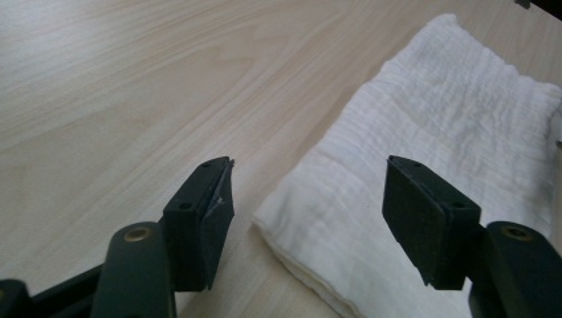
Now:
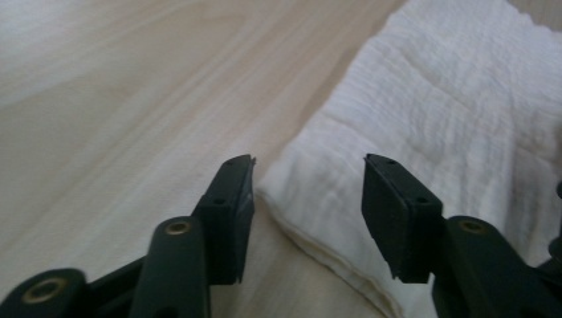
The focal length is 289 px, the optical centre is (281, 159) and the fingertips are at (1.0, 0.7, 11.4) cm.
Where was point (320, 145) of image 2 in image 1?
[312, 178]
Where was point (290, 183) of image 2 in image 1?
[283, 211]
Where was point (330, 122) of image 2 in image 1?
[323, 159]
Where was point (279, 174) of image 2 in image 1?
[273, 203]
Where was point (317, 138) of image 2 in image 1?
[310, 172]
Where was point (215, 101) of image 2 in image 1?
[222, 134]
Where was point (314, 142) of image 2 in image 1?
[307, 176]
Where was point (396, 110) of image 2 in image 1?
[384, 150]
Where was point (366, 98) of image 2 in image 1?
[356, 138]
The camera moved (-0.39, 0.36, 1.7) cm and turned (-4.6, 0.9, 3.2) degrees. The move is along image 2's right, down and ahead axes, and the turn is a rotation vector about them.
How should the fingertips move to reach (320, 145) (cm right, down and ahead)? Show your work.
Match in image 1: (312, 178)
Lens distortion: small
Corrected for the turn = (312, 178) rotated by (4.6, -0.9, -3.2) degrees = (308, 153)
Shift in x = 308 - 320 = -12 px
Pixels from centre = 308 - 281 = 27 px
Depth = (focal length * move right - pixels from centre * move ahead) / shift = (289 * (-0.39) - 27 * 1.7) / (-12) = (-112.71 - 45.9) / (-12) = -158.61 / (-12) = 13.2 cm
Right of the camera = (x - centre x) * depth / focal length = (320 - 281) * 13.2 / 289 = 1.8 cm
Down from the camera = (y - centre y) * depth / focal length = (145 - 159) * 13.2 / 289 = -0.6 cm
From the fingertips = (right, down, depth) - fingertips = (1.8, -0.6, 13.2) - (1.0, 0.7, 11.4) = (0.8, -1.3, 1.8) cm
Between the fingers? no
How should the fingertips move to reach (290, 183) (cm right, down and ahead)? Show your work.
Match in image 1: (283, 211)
Lens distortion: small
Corrected for the turn = (283, 211) rotated by (4.6, -0.9, -3.2) degrees = (281, 187)
Shift in x = 281 - 290 = -9 px, too small to triangulate
Estimated depth ~ 11.8 cm
Right of the camera = (x - centre x) * depth / focal length = (290 - 281) * 11.8 / 289 = 0.4 cm
Down from the camera = (y - centre y) * depth / focal length = (183 - 159) * 11.8 / 289 = 1.0 cm
From the fingertips = (right, down, depth) - fingertips = (0.4, 1.0, 11.8) - (1.0, 0.7, 11.4) = (-0.6, 0.3, 0.4) cm
Between the fingers? yes
